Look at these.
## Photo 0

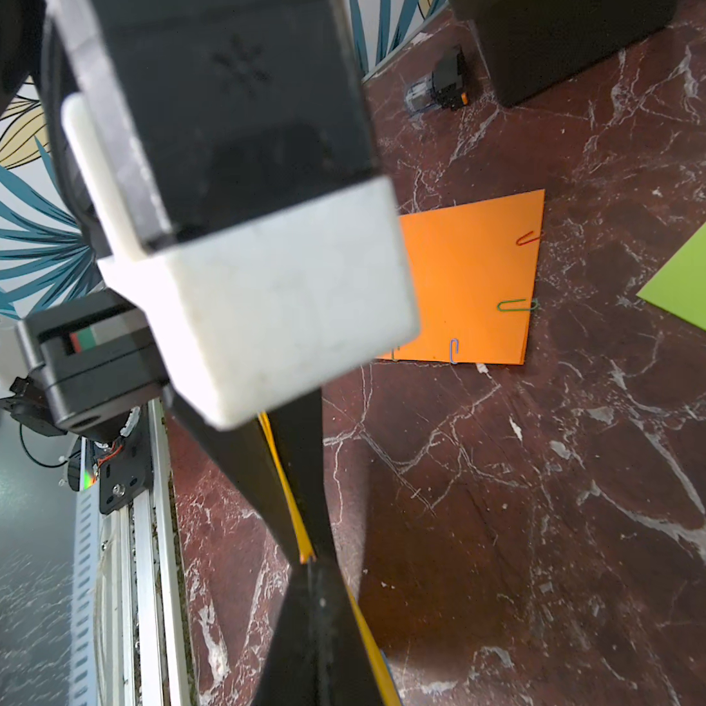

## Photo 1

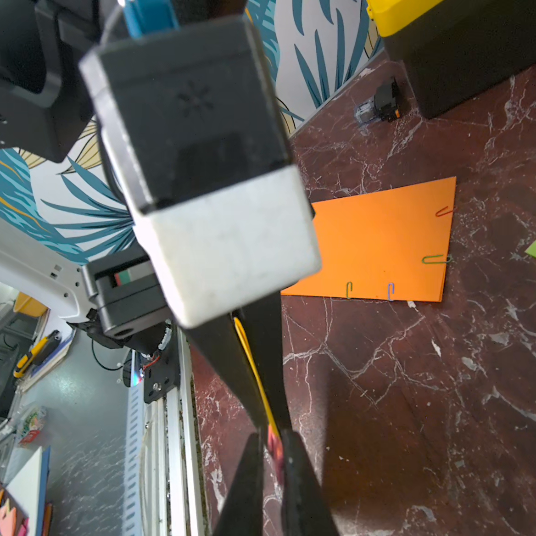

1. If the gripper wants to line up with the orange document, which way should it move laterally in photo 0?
right
